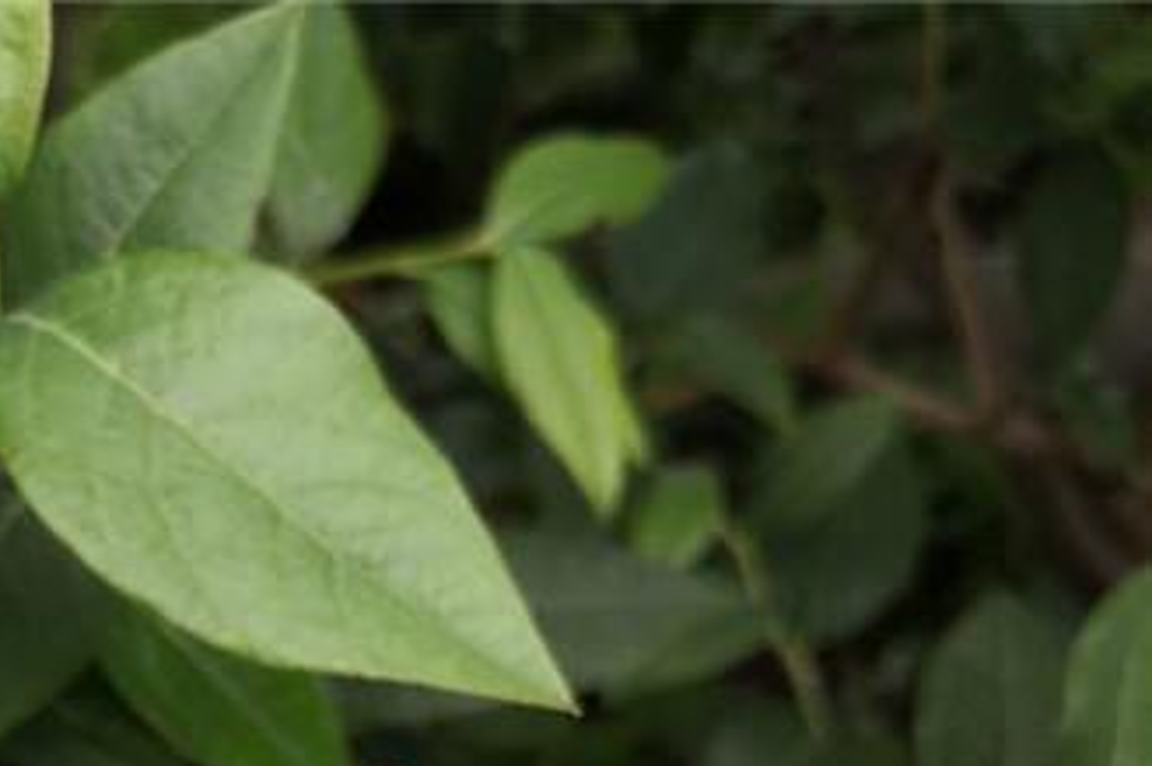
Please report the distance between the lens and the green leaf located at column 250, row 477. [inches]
roughly 9.1 in
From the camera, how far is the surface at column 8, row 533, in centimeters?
roughly 26.3 cm
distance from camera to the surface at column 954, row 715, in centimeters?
roughly 33.1 cm
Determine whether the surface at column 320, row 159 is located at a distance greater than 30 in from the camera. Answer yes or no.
no
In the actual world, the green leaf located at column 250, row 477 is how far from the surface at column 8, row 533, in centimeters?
roughly 3.7 cm
